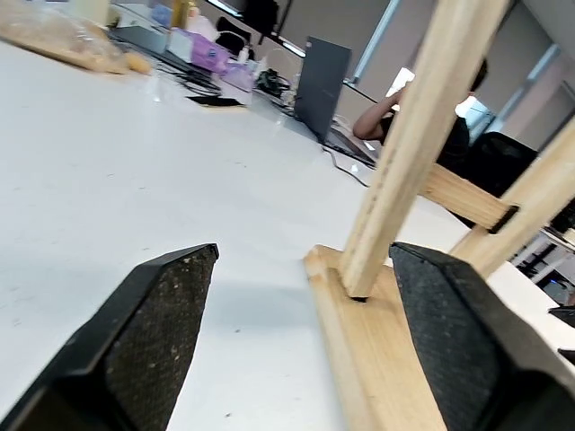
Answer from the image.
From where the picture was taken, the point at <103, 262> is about 16.9 cm away.
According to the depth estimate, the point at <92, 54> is 40.1 cm from the camera.
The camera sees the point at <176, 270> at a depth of 7.2 cm.
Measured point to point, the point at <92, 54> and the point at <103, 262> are 41.0 cm apart.
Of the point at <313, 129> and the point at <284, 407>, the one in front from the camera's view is the point at <284, 407>.
